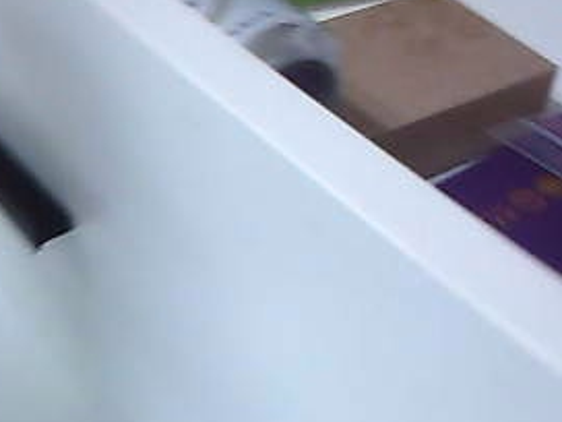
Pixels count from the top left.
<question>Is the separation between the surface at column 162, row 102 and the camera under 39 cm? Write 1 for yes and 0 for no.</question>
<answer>1</answer>
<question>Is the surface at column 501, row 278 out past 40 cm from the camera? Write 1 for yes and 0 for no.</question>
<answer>0</answer>
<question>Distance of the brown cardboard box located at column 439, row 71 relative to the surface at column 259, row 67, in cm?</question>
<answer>20.7 cm</answer>
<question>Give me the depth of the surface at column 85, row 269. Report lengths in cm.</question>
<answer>33.1 cm</answer>
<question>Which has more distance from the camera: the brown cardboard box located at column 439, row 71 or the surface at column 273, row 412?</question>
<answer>The brown cardboard box located at column 439, row 71</answer>
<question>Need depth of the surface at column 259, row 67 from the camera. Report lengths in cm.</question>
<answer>21.9 cm</answer>
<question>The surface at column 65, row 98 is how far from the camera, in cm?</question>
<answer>28.3 cm</answer>
